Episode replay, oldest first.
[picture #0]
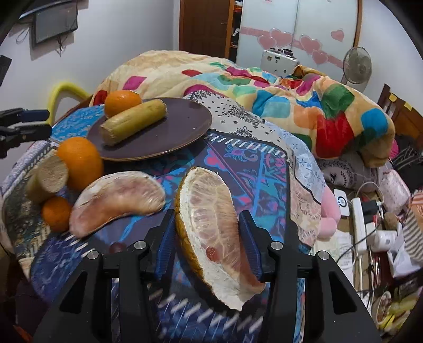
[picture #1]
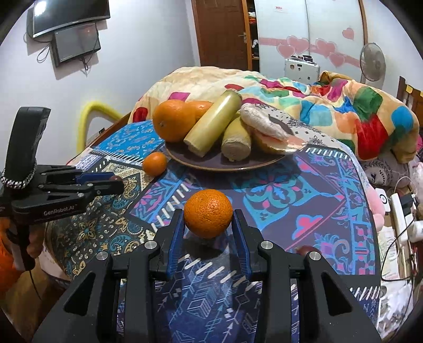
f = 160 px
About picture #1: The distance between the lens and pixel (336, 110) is 404 millimetres.
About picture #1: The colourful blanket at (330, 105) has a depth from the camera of 445 millimetres.
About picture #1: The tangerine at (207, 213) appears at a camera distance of 106 millimetres.
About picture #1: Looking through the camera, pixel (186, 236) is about 136 millimetres away.
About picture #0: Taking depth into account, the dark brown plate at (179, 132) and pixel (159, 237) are 168 millimetres apart.
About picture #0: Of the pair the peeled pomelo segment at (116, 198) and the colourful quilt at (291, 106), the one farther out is the colourful quilt.
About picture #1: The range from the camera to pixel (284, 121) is 345 millimetres.
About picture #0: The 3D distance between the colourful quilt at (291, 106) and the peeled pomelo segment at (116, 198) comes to 515 millimetres.
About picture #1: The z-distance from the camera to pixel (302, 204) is 148 millimetres.
